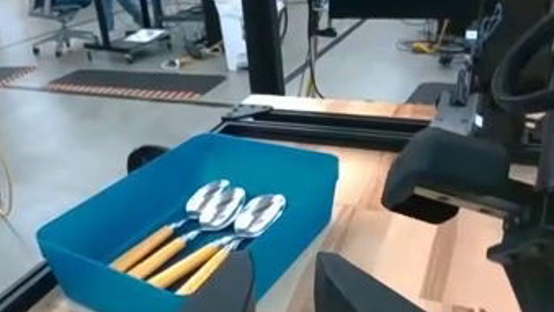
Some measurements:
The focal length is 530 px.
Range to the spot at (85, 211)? 48.9 cm
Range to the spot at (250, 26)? 200.2 cm
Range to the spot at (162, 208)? 57.5 cm
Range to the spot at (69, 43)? 506.3 cm
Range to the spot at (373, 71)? 372.7 cm
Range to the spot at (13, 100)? 381.3 cm
